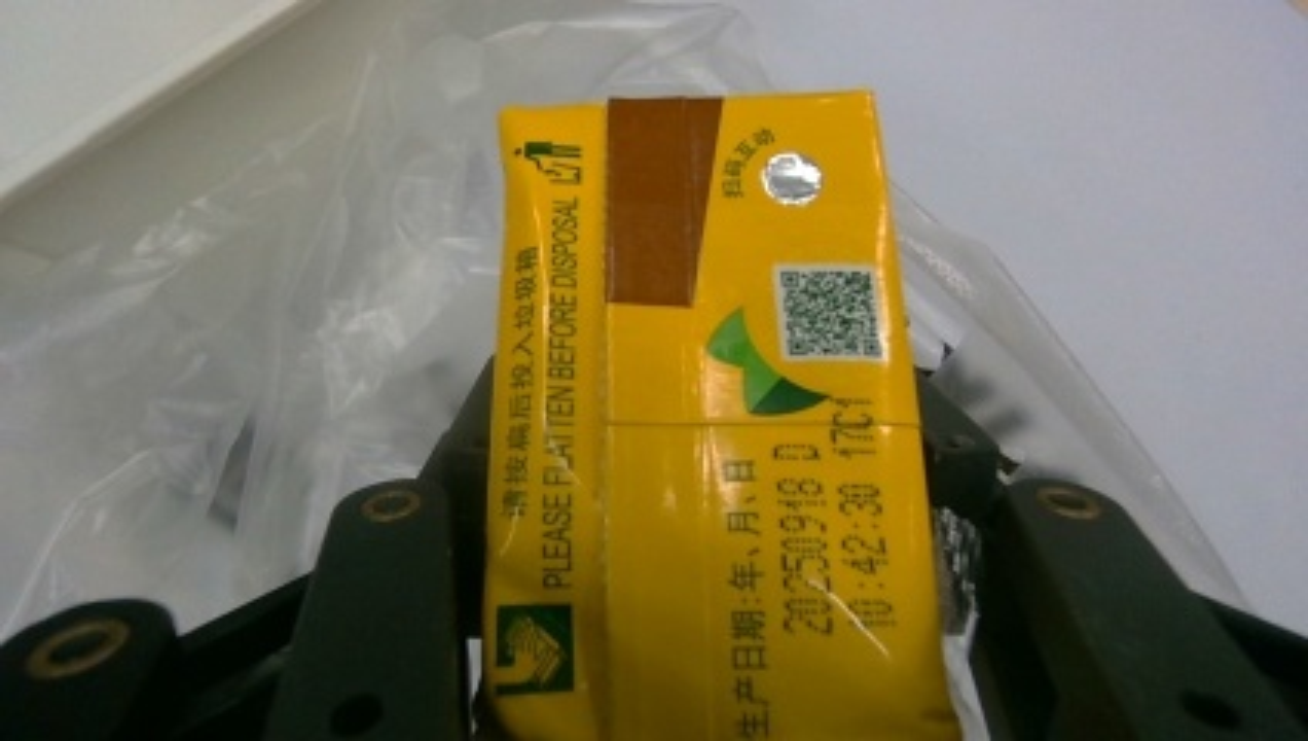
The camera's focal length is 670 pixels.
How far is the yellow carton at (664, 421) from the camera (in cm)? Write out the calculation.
Physical span ≈ 4.5 cm
Edges: (493, 426), (913, 414)
Apparent span = sqrt((913 - 493)^2 + (426 - 414)^2) = 420 px
Distance from the camera = focal length * physical span / apparent span = 670 * 4.5 / 420 = 7.2 cm
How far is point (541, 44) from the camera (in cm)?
13.4
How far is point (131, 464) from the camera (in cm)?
14.9
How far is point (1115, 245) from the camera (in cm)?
21.0
